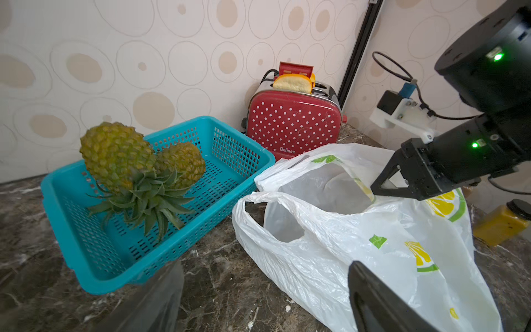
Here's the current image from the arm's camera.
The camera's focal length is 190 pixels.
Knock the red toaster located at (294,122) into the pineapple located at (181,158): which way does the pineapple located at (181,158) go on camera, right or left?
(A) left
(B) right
(A) left
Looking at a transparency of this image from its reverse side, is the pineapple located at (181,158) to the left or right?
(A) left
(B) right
(B) right
